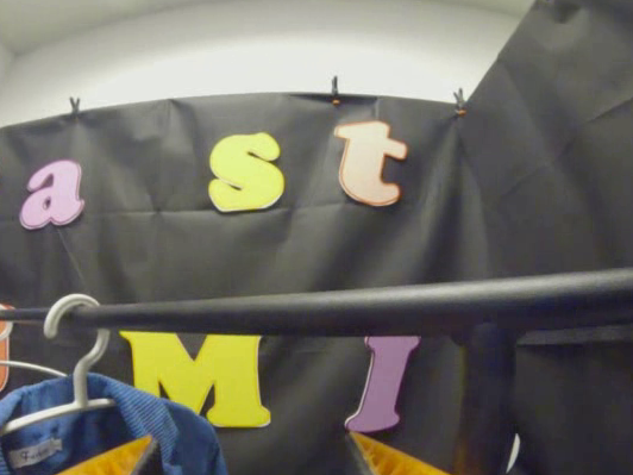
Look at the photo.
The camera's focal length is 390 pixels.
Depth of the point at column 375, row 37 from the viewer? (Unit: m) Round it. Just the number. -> 1.8
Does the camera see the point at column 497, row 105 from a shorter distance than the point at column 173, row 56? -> Yes.
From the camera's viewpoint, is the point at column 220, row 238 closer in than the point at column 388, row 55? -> Yes.
